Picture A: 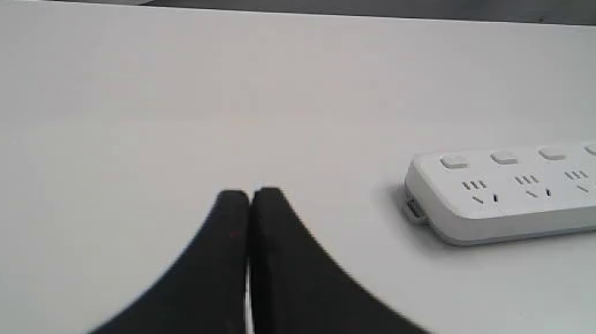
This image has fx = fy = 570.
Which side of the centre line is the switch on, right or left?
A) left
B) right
B

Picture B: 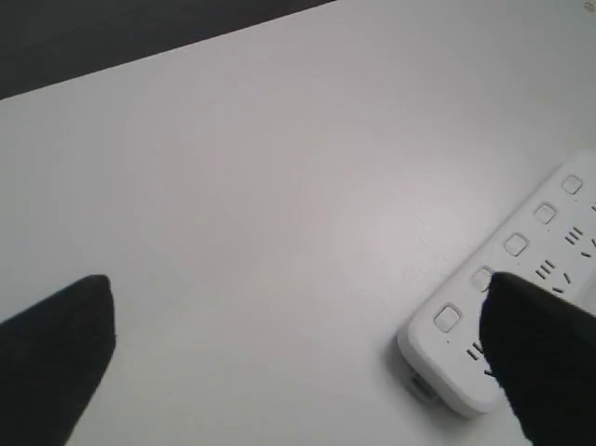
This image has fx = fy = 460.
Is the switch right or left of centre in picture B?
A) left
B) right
B

